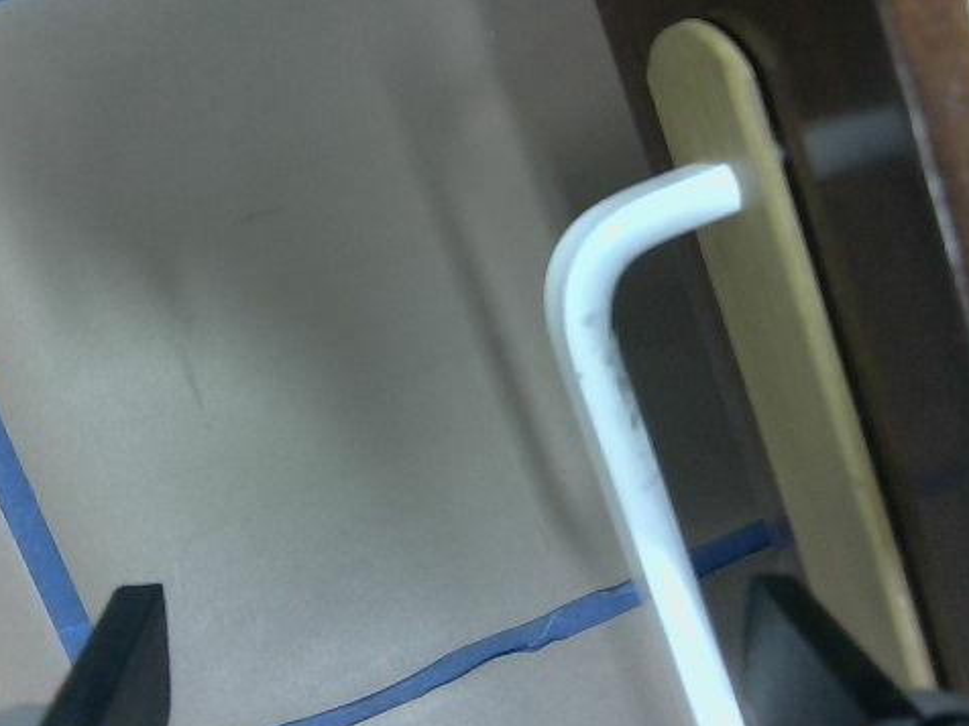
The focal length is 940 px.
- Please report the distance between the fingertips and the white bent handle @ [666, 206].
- About 7.5cm.
